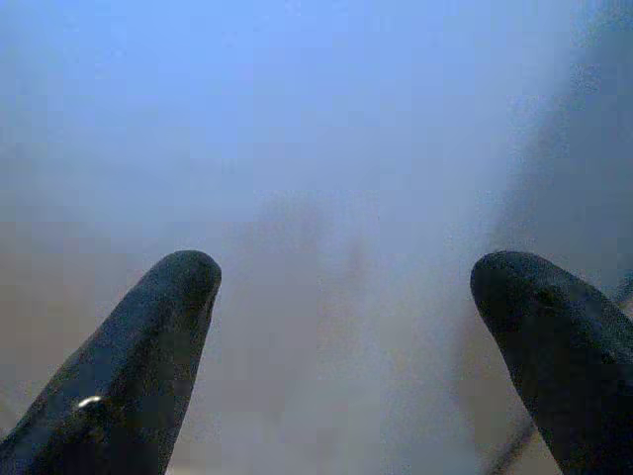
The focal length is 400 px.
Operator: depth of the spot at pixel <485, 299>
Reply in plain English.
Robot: Close to 3.8 inches.
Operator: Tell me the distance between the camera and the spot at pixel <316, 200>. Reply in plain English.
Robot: 11.5 inches from the camera.
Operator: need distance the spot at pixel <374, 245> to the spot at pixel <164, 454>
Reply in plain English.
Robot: Straight line: 10.1 inches.
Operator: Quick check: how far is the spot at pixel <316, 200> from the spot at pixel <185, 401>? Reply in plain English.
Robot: Best guess: 8.6 inches.
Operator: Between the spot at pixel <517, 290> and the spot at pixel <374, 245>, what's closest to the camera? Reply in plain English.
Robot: The spot at pixel <517, 290>.
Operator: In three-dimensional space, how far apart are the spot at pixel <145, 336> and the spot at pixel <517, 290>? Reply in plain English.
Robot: It's about 2.8 inches.
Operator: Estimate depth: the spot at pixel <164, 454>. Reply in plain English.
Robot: Roughly 2.9 inches from the viewpoint.
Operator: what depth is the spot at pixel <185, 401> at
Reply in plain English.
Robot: 3.3 inches.
